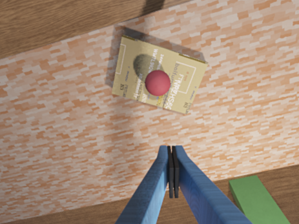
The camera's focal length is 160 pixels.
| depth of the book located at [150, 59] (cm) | 42.6 |
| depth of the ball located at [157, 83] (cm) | 38.4 |
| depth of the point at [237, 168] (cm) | 60.7 |
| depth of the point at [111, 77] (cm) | 48.5 |
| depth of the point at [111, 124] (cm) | 55.4 |
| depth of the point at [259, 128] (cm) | 52.6 |
